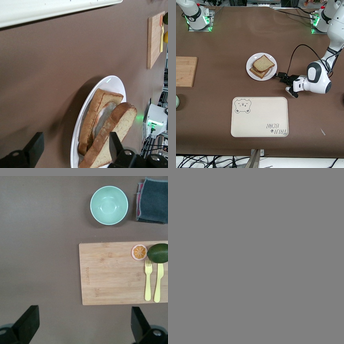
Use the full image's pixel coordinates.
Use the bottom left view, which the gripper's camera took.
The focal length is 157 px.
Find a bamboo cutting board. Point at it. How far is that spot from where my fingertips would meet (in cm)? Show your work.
Where the fingertips would meet: pixel (86, 310), depth ≈ 16.4 cm
Bamboo cutting board: pixel (116, 272), depth ≈ 57.3 cm
Ahead = object depth − fingertip depth = 57.3 − 16.4 = 40.9 cm
Right of the fingertips ≈ 8.2 cm
Down from the fingertips ≈ 1.2 cm
Total distance = √(ahead² + right² + down²) = √(40.9² + 8.2² + 1.2²) = 41.7 cm
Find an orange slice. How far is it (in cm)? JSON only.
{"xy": [138, 252], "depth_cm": 55.4}
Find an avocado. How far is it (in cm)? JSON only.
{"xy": [161, 253], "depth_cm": 49.8}
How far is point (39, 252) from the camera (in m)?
0.577
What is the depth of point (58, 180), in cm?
53.2
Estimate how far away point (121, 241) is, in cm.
56.5
